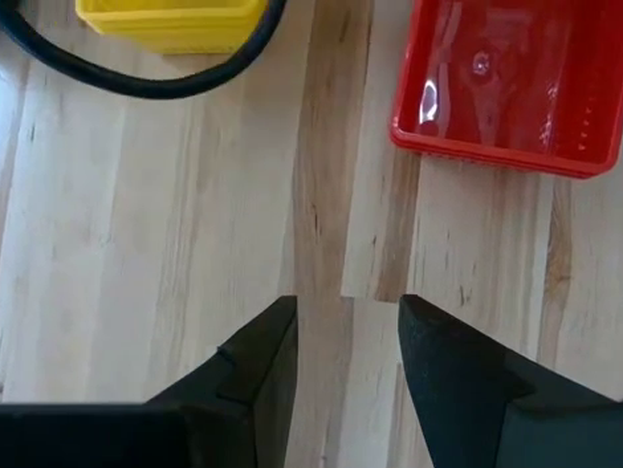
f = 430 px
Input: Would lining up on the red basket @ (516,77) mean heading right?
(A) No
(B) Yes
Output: (B) Yes
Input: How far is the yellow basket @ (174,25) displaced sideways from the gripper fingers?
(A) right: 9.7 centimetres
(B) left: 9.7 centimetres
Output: (B) left: 9.7 centimetres
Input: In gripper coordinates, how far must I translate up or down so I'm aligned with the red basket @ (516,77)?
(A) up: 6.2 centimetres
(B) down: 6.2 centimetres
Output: (A) up: 6.2 centimetres
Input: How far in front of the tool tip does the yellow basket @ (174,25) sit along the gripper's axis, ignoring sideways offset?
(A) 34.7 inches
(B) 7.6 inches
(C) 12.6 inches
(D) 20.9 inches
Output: (B) 7.6 inches
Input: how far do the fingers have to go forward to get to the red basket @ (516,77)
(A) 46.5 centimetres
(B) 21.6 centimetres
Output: (B) 21.6 centimetres
